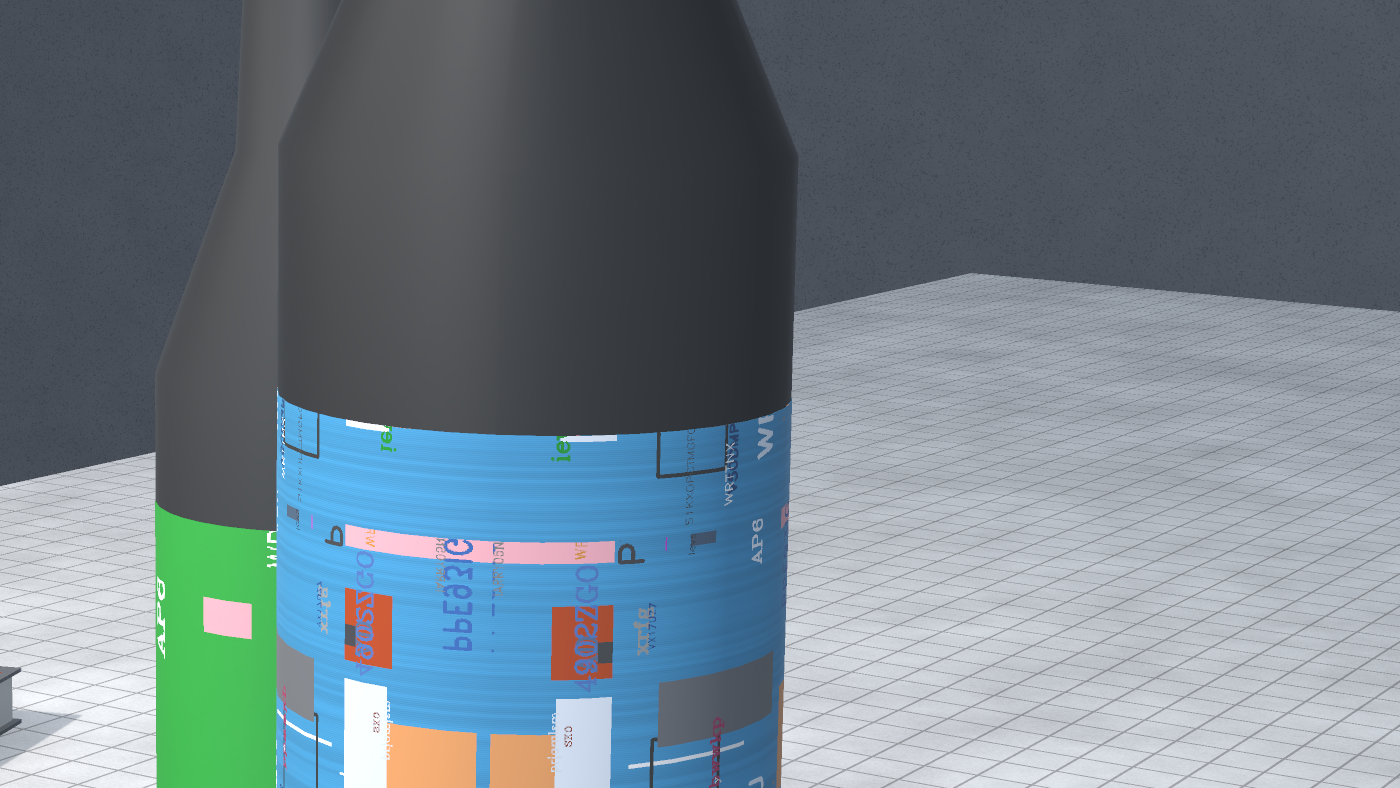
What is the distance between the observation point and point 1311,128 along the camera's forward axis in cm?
368.0

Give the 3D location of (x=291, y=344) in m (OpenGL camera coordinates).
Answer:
(-0.058, 0.007, -0.440)

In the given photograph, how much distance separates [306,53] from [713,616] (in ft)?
0.471

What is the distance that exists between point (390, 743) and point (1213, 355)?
3.802ft

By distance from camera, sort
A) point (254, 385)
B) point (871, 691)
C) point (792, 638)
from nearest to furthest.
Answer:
point (254, 385) < point (871, 691) < point (792, 638)

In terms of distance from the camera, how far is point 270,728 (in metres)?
0.529

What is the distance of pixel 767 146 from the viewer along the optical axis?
436 millimetres

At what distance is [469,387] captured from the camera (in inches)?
16.54

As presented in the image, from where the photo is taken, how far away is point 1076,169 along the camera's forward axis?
3.787 meters

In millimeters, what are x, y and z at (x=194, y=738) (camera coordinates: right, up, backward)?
(-88, -60, -536)

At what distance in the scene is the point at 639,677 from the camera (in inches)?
16.92

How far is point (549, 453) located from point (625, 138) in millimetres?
44

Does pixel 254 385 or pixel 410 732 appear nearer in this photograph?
pixel 410 732

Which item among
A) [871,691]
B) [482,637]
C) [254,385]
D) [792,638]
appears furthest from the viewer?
[792,638]

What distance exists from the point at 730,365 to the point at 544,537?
3.6 cm

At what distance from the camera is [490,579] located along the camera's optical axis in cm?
42.4

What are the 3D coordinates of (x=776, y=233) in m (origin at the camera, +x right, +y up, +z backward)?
(0.011, 0.023, -0.439)

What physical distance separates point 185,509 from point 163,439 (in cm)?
1.4

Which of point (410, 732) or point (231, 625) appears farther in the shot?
point (231, 625)

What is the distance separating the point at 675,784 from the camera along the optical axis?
436 millimetres

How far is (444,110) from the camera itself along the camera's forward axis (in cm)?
41.9

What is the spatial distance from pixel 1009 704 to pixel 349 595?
46.1 cm
